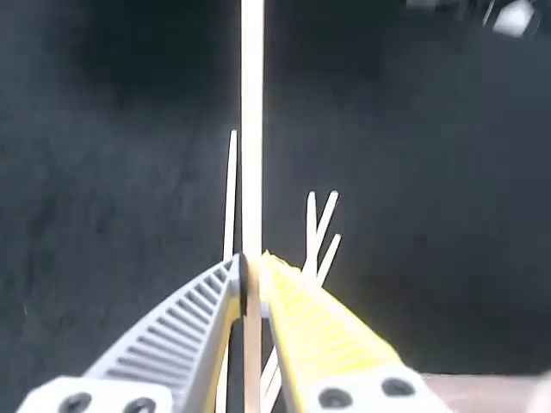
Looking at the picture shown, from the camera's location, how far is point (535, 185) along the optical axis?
295 millimetres

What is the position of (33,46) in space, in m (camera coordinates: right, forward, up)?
(-0.173, 0.292, 0.115)

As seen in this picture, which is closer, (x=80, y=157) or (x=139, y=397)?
(x=139, y=397)

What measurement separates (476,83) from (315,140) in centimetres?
14.7

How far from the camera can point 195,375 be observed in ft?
0.264

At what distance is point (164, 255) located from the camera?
25.1 centimetres

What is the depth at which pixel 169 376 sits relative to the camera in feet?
0.261

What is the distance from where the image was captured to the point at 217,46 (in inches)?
12.12

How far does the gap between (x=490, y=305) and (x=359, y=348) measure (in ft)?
0.716

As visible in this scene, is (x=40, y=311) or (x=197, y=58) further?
(x=197, y=58)

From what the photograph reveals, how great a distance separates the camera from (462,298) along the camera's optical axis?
0.261 m

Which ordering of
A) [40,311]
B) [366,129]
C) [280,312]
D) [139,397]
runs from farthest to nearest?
[366,129], [40,311], [280,312], [139,397]

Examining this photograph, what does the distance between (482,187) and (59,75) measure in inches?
12.62

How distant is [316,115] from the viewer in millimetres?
295

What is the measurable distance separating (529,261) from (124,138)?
29.7cm

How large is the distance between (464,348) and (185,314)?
8.66 inches

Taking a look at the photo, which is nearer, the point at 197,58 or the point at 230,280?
the point at 230,280

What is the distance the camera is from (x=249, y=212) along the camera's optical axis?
0.127 metres

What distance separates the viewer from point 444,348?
248 millimetres

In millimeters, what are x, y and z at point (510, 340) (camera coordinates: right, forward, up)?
(158, 255, -90)

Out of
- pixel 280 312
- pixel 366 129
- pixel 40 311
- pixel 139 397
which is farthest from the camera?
pixel 366 129

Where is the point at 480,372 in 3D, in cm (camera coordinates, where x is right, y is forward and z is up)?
(13.4, 24.5, -10.7)

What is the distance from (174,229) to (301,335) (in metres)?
0.178
